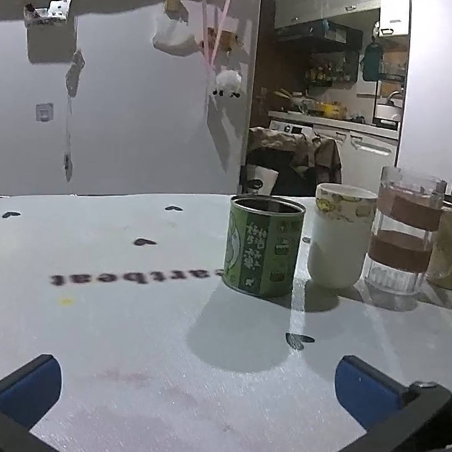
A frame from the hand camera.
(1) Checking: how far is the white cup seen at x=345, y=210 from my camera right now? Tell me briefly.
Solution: Depth: 37.5 centimetres.
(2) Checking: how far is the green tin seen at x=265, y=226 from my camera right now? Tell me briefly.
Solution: Depth: 36.4 centimetres.
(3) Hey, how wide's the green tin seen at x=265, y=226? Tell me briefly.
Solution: roughly 6.8 centimetres
